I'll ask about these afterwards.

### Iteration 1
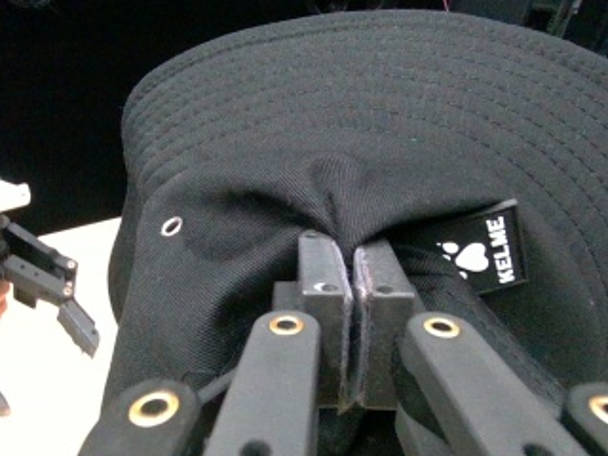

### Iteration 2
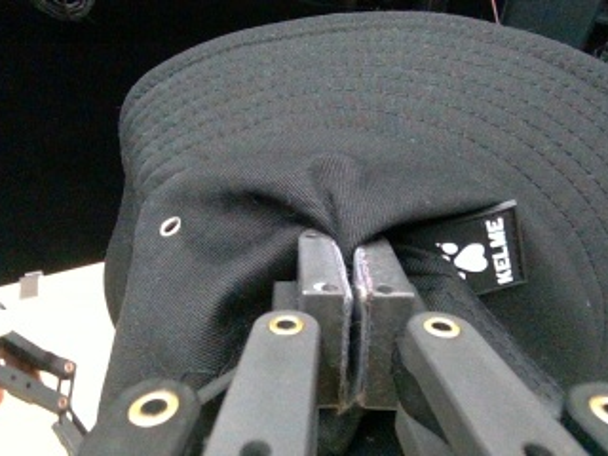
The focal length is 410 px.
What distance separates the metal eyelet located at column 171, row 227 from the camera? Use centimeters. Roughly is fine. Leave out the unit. 12
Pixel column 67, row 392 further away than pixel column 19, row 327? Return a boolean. false
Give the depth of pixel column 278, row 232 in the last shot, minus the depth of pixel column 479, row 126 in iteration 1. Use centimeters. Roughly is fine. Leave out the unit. -4
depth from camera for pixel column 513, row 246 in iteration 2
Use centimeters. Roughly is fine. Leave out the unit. 11
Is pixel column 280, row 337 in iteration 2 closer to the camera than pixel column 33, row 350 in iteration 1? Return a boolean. true
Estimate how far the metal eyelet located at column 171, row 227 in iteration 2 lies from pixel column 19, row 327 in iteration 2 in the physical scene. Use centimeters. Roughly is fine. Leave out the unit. 46
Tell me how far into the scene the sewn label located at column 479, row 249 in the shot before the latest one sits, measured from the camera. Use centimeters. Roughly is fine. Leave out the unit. 11
